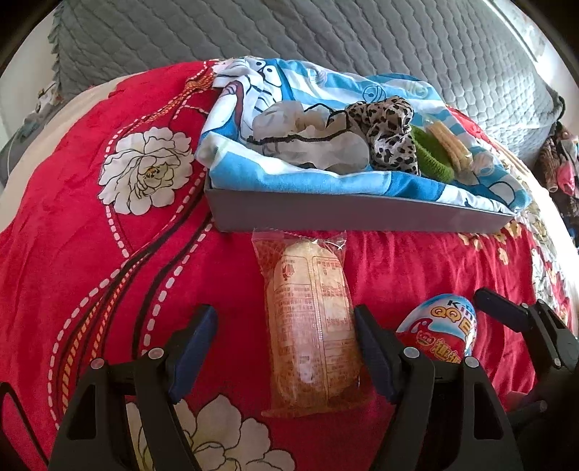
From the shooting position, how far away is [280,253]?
0.114 m

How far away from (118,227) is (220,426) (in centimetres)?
13.5

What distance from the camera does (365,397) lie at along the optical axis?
9.0cm

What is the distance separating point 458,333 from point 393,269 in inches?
2.51

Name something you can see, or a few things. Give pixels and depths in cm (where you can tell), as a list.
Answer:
- snack pack (311, 326): 9.3 cm
- red blanket (91, 254)

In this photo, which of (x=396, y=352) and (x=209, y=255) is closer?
(x=396, y=352)

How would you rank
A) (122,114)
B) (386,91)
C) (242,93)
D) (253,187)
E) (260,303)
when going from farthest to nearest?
(386,91) → (122,114) → (242,93) → (260,303) → (253,187)

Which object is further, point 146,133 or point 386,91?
point 386,91

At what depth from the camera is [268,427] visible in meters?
0.087

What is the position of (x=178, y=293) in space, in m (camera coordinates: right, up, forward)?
(-0.059, -0.025, 0.111)

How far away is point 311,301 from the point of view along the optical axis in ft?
0.325

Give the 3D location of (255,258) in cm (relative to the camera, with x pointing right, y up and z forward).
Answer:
(-1.8, -0.6, 13.0)

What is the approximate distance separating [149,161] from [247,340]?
156 millimetres

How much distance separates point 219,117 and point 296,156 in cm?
6.2

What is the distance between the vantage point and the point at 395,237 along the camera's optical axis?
0.148 meters

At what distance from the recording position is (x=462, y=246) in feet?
0.498

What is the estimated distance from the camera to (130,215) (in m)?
0.128

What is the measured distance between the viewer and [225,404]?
9.1 centimetres
